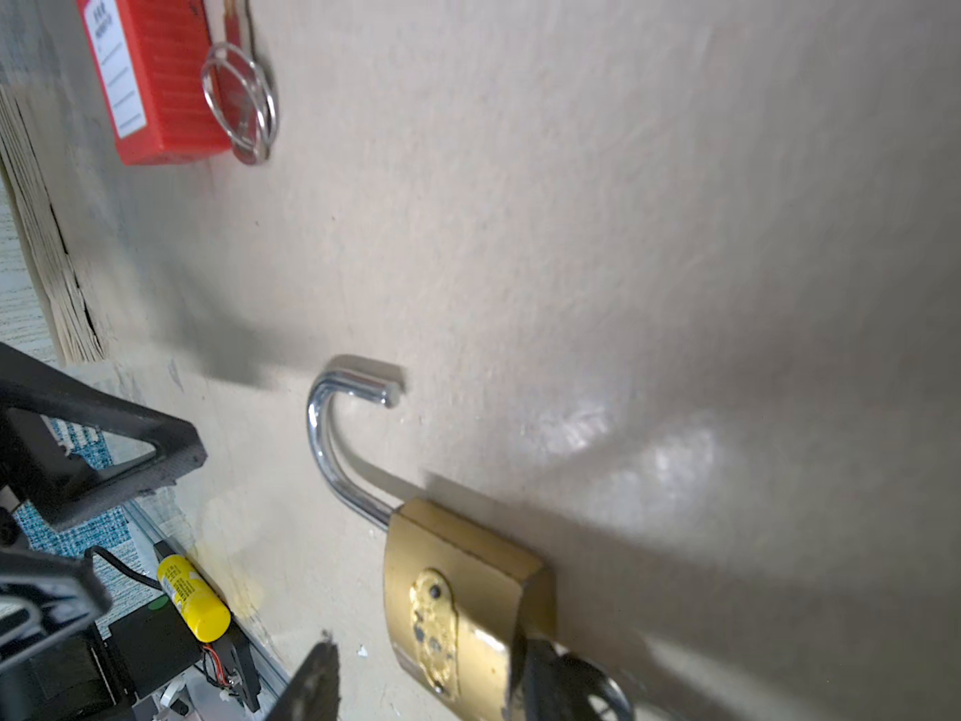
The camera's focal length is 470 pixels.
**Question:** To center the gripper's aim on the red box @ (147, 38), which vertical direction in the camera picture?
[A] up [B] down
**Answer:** A

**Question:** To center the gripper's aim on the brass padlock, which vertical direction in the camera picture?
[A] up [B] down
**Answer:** A

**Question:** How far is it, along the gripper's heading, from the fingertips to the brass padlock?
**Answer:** 9 mm

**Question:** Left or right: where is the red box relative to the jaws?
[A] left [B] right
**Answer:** A

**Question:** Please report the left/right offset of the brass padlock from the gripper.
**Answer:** right by 9 mm

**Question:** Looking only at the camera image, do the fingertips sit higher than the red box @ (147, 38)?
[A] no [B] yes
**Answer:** A

